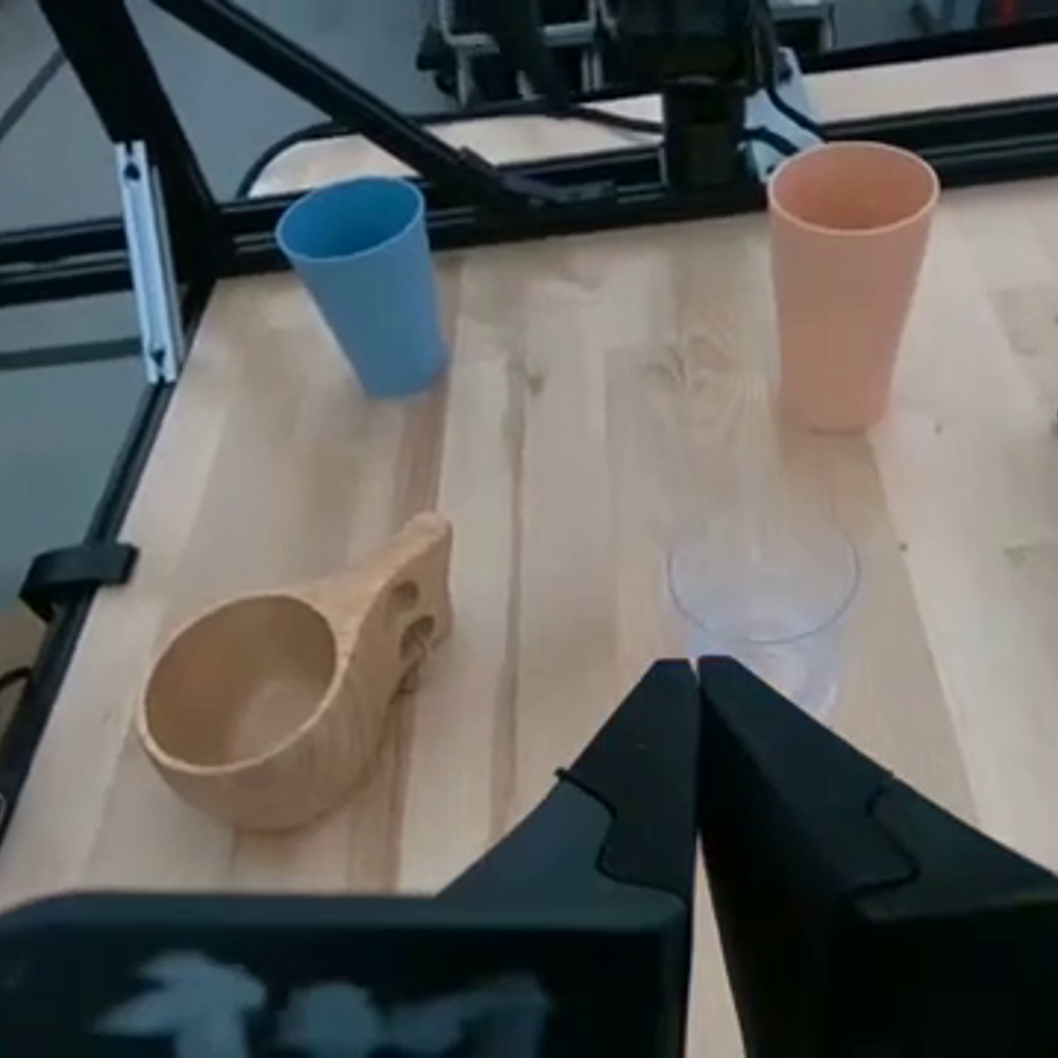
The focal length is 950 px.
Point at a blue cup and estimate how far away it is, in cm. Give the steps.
Position in the image: (389, 348)
Endpoints: (344, 184), (379, 398)
Apparent span = sqrt((379 - 344)**2 + (398 - 184)**2) = 217 px
Actual span ~ 12.2 cm
Distance from the camera = focal length * actual span / apparent span = 950 * 12.2 / 217 = 53.4 cm
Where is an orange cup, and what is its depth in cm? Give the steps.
Position in the image: (859, 189)
Endpoints: (800, 422), (864, 144)
Apparent span = sqrt((864 - 800)**2 + (422 - 144)**2) = 285 px
Actual span ~ 14.0 cm
Distance from the camera = focal length * actual span / apparent span = 950 * 14.0 / 285 = 46.7 cm
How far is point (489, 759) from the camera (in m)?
0.41
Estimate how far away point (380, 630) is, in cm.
40.3
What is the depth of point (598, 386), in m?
0.56
